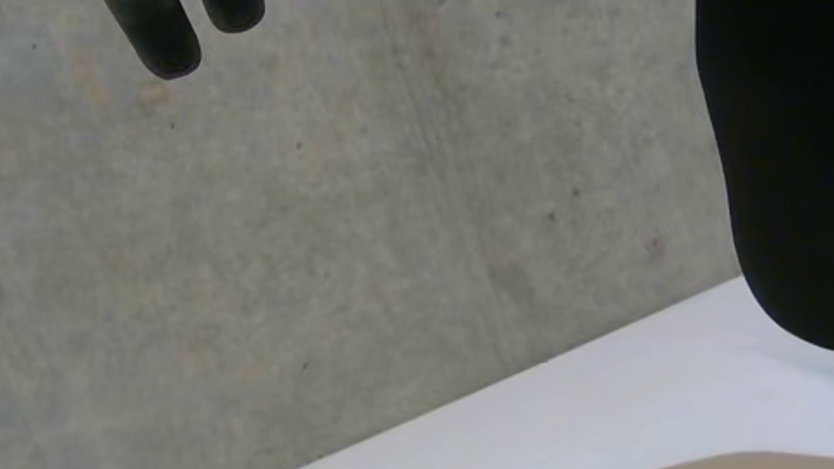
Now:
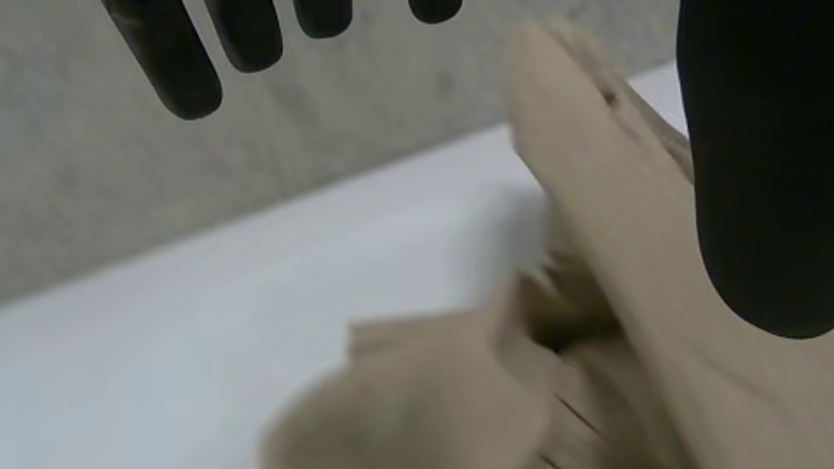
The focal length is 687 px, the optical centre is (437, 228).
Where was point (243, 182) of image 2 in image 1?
[464, 360]
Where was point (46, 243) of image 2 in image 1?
[290, 426]
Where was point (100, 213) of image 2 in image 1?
[337, 396]
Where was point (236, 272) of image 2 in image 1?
[469, 459]
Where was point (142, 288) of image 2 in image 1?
out of view
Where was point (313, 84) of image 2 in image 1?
[528, 261]
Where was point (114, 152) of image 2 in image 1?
[350, 339]
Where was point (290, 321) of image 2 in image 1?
out of view
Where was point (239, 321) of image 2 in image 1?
out of view
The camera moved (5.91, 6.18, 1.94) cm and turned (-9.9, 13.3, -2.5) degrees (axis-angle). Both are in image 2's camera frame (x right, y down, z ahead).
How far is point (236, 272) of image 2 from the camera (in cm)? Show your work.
In image 1: (469, 459)
Lens distortion: small
Corrected for the turn = (469, 459) rotated by (9.9, -13.3, 2.5) degrees = (302, 333)
Shift in x = 302 - 236 = 66 px
Pixels from centre = 302 - 437 = -135 px
Depth = (focal length * move right - pixels from centre * move ahead) / shift = (687 * 5.91 - (-135) * 1.94) / 66 = (4060.17 - (-261.9)) / 66 = 4322.07 / 66 = 65.5 cm
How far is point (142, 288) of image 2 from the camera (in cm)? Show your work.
In image 1: out of view, so can't triangulate
Estimated depth ~ 64.4 cm
